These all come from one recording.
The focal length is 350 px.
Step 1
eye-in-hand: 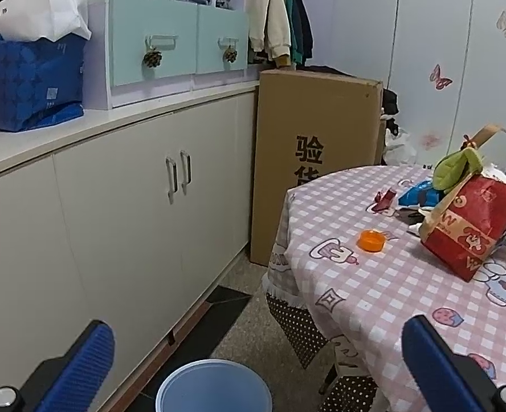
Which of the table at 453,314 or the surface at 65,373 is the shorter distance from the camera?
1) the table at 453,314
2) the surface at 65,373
2) the surface at 65,373

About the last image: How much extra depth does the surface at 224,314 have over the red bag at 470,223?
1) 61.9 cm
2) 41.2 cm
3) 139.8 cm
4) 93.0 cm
4) 93.0 cm

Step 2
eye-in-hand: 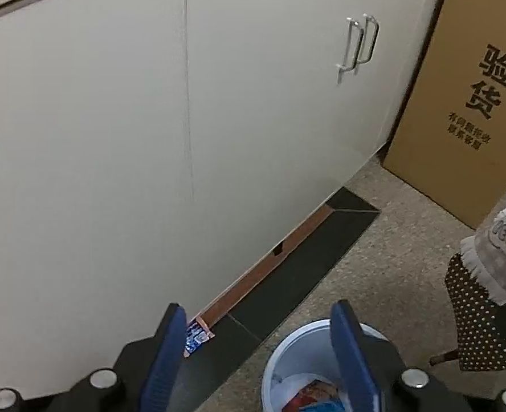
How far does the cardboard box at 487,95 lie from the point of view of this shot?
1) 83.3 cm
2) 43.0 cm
1) 83.3 cm

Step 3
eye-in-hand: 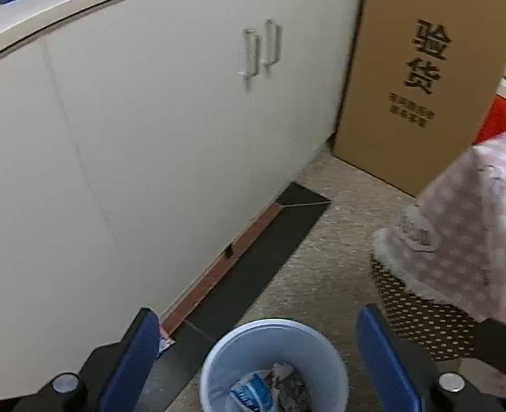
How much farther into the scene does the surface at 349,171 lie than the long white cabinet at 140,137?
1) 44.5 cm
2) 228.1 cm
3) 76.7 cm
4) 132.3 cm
3) 76.7 cm

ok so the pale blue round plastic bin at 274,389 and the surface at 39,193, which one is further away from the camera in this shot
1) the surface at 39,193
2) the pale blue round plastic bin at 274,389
2) the pale blue round plastic bin at 274,389

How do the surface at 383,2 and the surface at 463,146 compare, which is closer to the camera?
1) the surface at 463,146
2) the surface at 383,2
2) the surface at 383,2

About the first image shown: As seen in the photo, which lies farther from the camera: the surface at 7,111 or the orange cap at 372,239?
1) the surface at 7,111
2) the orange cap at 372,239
1) the surface at 7,111

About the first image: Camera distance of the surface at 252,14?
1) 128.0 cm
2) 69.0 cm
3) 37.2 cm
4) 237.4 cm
1) 128.0 cm

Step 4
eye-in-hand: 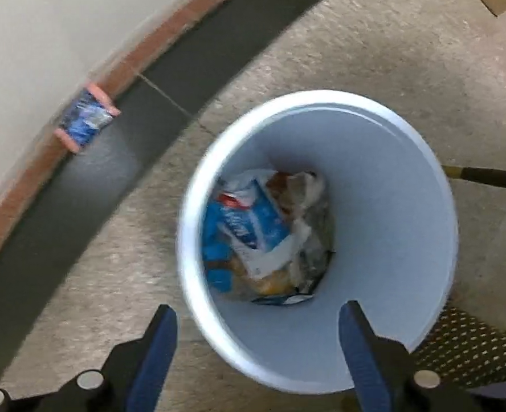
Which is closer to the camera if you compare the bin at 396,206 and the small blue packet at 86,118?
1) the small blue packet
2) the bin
2) the bin

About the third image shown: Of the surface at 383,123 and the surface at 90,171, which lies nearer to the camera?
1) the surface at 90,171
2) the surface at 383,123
1) the surface at 90,171

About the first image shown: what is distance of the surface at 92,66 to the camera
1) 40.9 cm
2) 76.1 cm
2) 76.1 cm

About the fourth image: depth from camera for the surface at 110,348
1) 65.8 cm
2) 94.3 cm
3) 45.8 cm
3) 45.8 cm

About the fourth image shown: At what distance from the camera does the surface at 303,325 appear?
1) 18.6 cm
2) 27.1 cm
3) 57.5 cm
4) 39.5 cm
4) 39.5 cm

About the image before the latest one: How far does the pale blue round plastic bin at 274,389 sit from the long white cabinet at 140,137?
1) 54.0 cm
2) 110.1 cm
1) 54.0 cm

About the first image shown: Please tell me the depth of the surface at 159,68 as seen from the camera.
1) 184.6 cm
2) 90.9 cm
2) 90.9 cm

